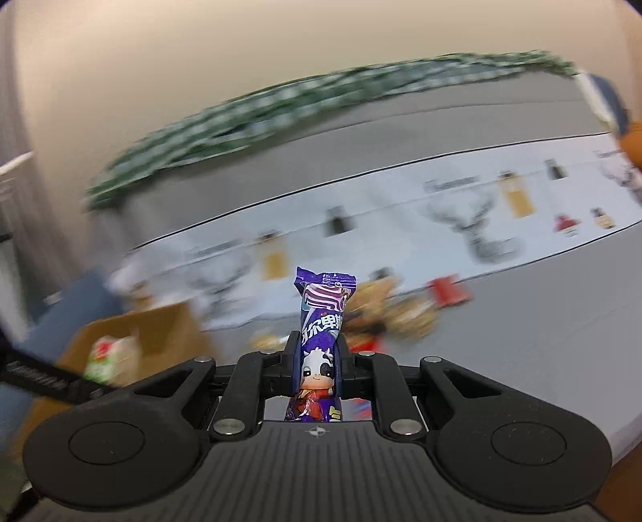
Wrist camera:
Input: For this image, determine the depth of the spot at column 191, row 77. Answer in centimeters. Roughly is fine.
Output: Close to 70 centimeters.
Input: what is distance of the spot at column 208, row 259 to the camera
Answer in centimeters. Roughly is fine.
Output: Looks like 72 centimeters.
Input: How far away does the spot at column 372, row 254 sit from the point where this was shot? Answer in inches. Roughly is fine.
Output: It's 25 inches away.
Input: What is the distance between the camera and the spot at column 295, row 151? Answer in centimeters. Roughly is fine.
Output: Approximately 66 centimeters.
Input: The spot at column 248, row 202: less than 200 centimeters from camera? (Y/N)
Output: Y
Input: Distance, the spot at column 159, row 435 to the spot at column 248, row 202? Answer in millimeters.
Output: Just about 686 millimeters.
